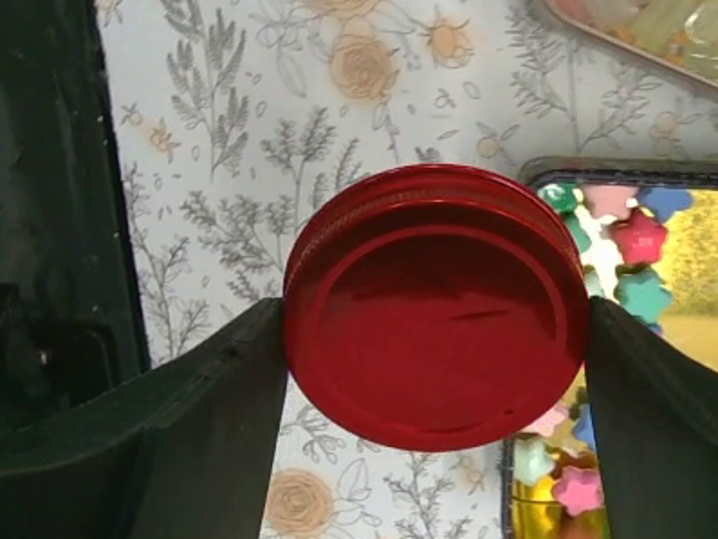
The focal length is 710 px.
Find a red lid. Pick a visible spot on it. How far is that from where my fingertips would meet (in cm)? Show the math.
Where the fingertips would meet: pixel (439, 315), depth ≈ 14.9 cm
Red lid: pixel (439, 305), depth ≈ 14.0 cm
Forward = object depth - fingertip depth = 14.0 - 14.9 = -0.9 cm
Right of the fingertips ≈ 0.0 cm
Down from the fingertips ≈ -0.3 cm
Straight-line distance = sqrt(forward^2 + right^2 + down^2) = sqrt((-0.9)^2 + 0.0^2 + (-0.3)^2) = 0.9 cm
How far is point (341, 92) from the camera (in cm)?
30.9
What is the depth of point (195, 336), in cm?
34.1
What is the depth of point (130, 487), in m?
0.072
